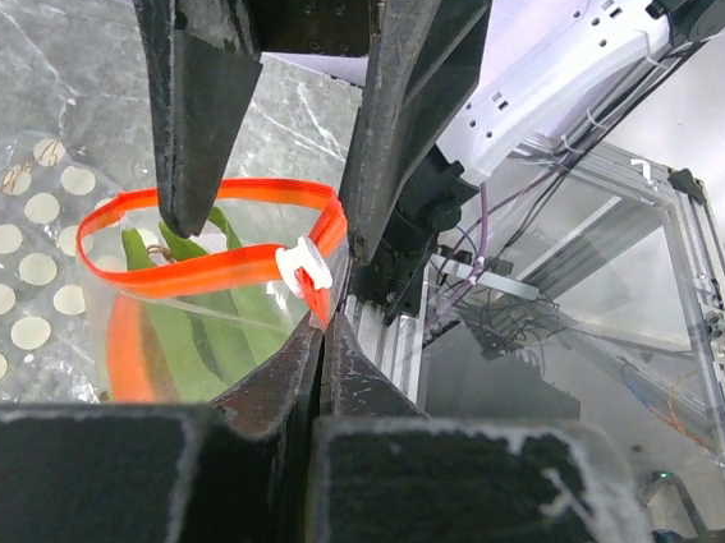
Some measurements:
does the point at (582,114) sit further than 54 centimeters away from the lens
Yes.

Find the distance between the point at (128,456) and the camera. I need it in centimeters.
3 centimeters.

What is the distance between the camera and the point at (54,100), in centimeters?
54 centimeters.

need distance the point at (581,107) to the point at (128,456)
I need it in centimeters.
82 centimeters.

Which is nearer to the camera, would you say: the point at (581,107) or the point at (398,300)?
The point at (398,300).

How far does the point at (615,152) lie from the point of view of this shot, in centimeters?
84 centimeters.

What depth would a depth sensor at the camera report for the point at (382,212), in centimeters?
12 centimeters.

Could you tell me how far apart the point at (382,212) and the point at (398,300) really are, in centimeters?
41 centimeters.

